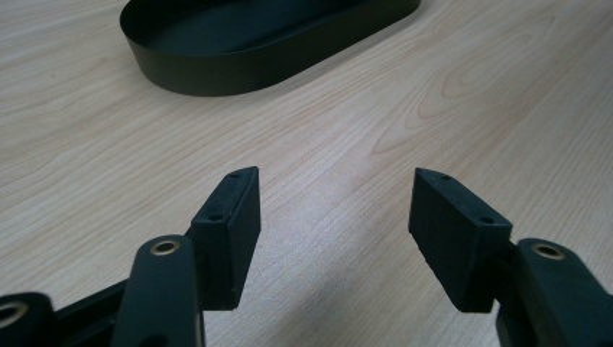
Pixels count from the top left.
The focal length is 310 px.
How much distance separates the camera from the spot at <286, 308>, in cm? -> 13.0 centimeters
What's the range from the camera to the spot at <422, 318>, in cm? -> 12.6 centimeters
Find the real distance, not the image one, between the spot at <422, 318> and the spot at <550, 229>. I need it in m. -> 0.081 meters
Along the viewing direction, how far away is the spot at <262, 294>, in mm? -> 134 millimeters
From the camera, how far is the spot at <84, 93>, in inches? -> 9.0 inches
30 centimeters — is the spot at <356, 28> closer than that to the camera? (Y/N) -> Y
